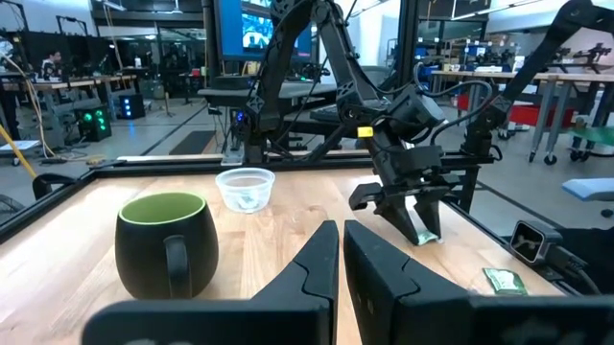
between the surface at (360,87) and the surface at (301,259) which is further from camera surface at (360,87)
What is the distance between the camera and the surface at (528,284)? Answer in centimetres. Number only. 38.3
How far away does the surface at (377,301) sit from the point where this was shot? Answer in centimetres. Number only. 7.0
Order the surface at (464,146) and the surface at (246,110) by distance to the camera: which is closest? surface at (246,110)
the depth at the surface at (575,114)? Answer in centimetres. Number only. 356.1
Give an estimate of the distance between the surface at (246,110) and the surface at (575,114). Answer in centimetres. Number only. 433.7
